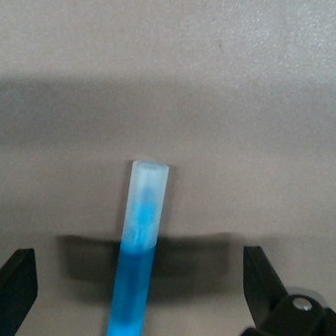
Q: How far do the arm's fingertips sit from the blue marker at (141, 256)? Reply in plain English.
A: I'd put it at 1.6 centimeters.
